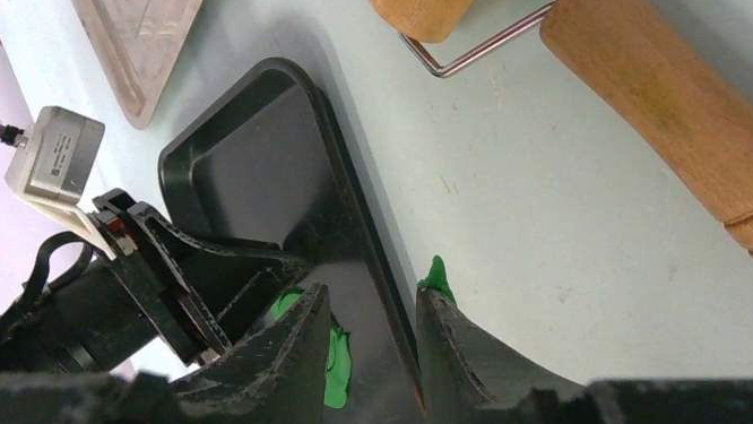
The gap between the jaw tips and the tray at pixel (258, 178) is about 0.23 metres.
